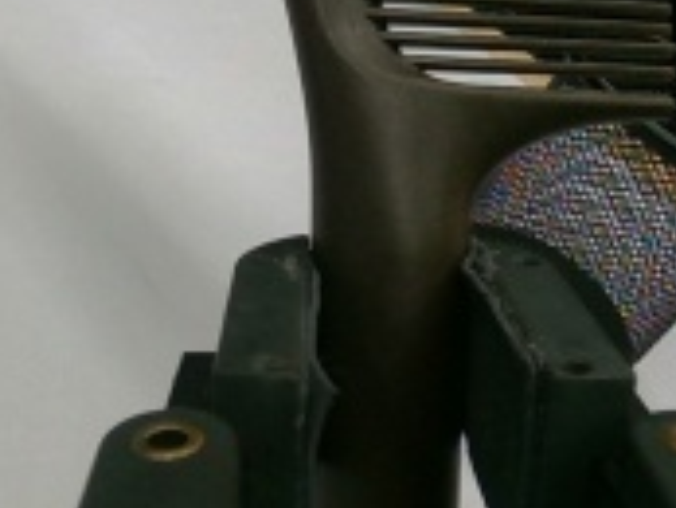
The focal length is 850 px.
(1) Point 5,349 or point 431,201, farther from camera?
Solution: point 5,349
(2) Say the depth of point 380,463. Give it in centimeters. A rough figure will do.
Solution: 9
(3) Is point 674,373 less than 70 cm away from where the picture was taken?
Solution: yes
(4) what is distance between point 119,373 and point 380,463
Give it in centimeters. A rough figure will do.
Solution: 15
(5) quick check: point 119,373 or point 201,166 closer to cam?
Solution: point 119,373
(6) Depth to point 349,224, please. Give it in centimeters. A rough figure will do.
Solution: 8
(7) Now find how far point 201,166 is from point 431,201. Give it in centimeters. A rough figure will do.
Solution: 23
